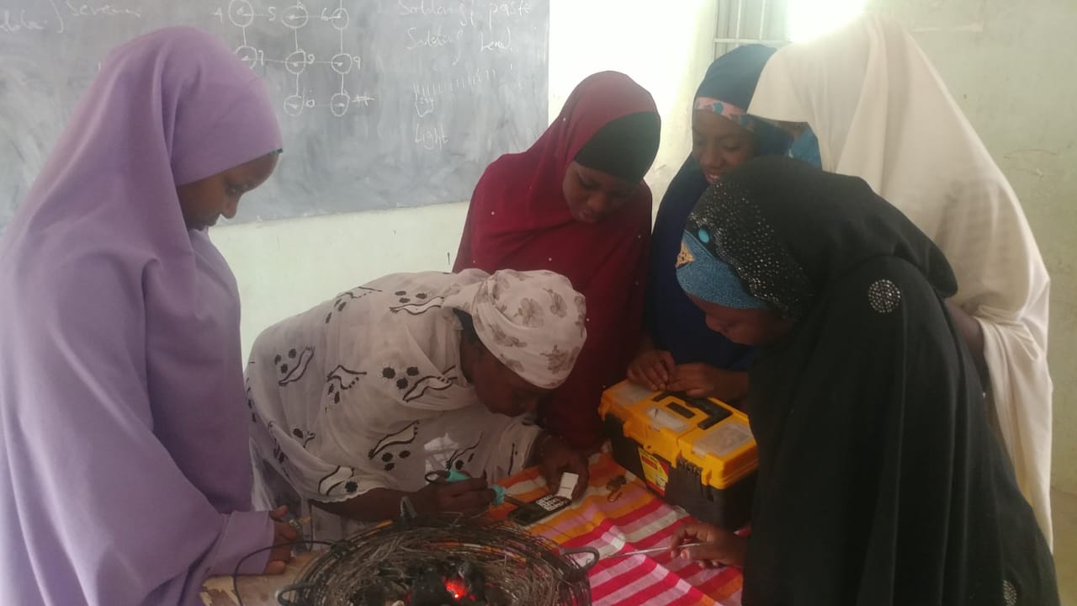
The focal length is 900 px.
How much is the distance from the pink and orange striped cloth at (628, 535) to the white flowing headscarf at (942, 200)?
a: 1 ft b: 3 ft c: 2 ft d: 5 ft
c
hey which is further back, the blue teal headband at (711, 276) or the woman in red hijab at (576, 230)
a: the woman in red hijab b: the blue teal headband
a
